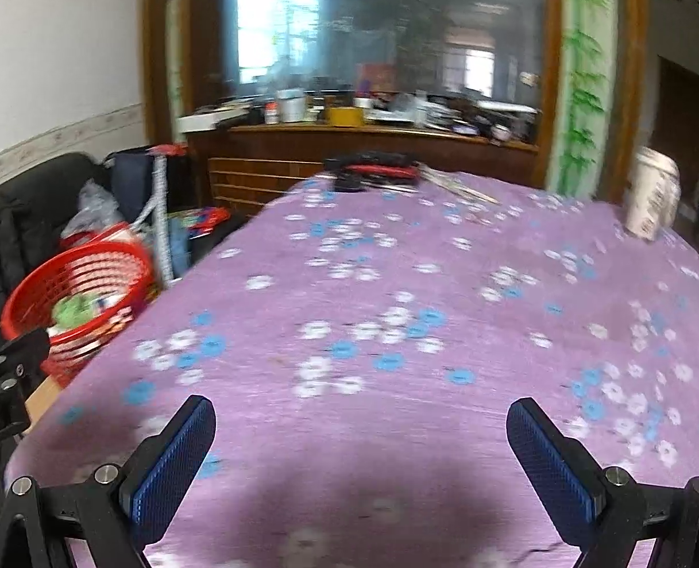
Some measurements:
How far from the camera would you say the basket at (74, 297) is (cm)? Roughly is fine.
Approximately 36 centimetres.
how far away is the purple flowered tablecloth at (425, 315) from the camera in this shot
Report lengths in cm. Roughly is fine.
The depth is 34 centimetres.
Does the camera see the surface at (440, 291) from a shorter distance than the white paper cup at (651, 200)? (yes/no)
Yes.
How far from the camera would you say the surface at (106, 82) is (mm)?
1120 millimetres, roughly.
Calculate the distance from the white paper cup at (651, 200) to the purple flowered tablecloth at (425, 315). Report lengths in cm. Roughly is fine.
57 centimetres
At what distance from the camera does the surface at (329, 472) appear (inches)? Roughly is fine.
Looks like 8 inches.
